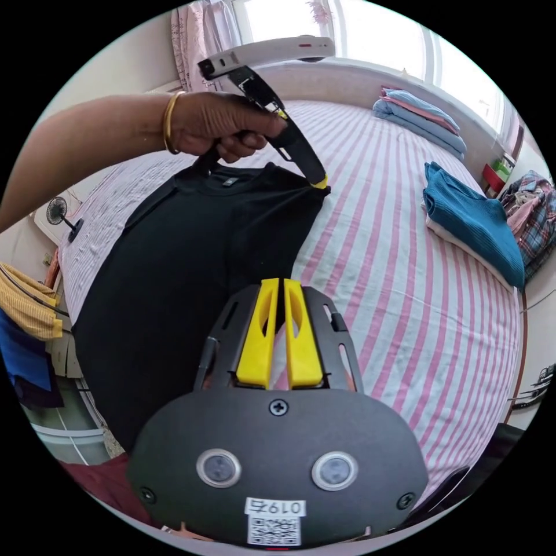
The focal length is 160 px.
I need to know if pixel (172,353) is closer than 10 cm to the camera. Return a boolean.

false

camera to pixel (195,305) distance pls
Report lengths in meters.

Approximately 0.271 m.

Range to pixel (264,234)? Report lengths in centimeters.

Close to 31.2 cm.

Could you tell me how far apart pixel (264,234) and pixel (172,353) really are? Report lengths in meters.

Best guess: 0.288 m.

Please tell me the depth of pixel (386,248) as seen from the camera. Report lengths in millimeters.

Somewhere near 277 mm.

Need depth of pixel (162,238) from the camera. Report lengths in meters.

Its depth is about 0.354 m.

